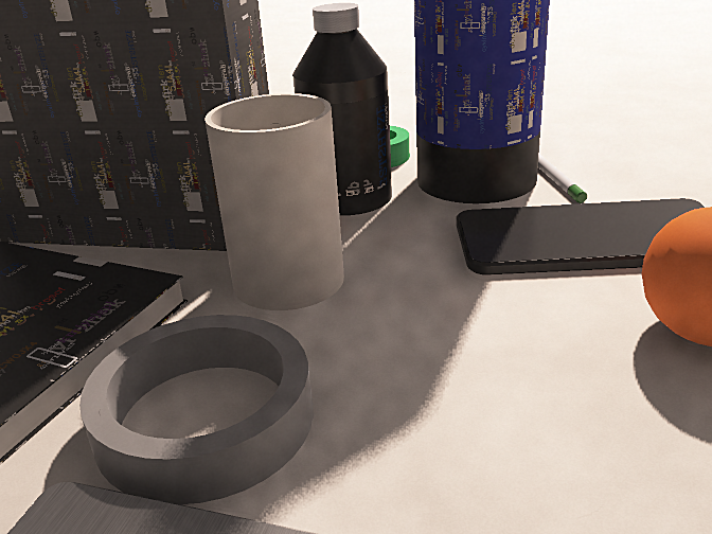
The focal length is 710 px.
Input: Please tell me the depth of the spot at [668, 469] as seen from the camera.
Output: 27.7 cm
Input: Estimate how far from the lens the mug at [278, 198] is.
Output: 35.8 cm
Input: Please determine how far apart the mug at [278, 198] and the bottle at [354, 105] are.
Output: 12.6 cm
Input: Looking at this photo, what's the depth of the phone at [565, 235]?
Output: 43.1 cm
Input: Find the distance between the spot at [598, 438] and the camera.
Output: 29.3 cm
